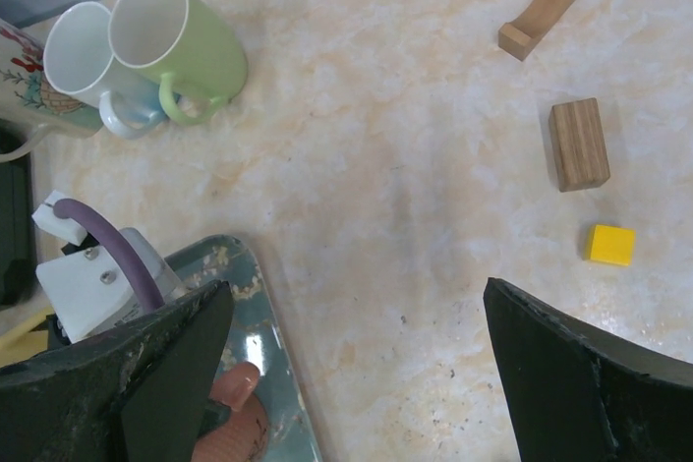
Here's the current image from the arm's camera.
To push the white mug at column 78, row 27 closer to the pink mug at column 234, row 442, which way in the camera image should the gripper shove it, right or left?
right
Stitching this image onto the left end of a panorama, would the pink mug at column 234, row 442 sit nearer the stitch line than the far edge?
no
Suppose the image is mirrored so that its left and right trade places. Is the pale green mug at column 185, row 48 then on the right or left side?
right
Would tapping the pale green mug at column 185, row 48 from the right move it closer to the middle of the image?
no
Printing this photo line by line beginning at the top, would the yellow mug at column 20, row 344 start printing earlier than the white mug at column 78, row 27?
no
